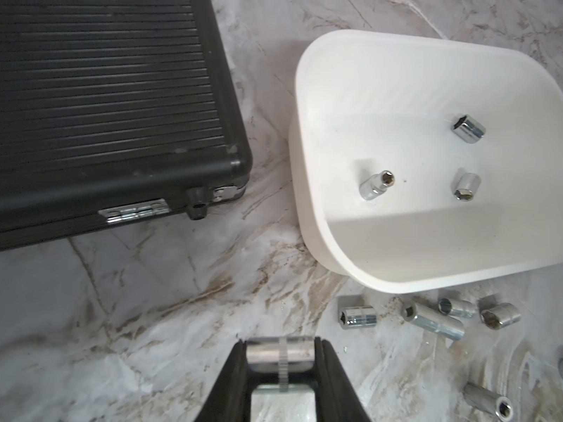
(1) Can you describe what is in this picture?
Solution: A ridged hard case with a metal latch and an open plastic bin sit on a marble-patterned surface. Shiny metal sockets lie inside the bin and on the surface near it. The gripper's fingers at the bottom of the view are holding another shiny metal piece.
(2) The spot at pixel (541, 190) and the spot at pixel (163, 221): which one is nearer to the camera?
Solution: The spot at pixel (163, 221)
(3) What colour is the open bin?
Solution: The open bin is white.
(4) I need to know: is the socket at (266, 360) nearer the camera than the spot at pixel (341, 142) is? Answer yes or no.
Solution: Yes
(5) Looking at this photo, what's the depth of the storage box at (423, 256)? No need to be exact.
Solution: 8 in
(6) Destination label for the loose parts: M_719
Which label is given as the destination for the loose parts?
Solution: M_719
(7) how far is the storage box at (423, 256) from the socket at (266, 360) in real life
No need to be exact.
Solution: 7 in
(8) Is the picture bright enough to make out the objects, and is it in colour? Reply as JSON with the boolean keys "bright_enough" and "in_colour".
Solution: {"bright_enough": true, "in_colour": true}
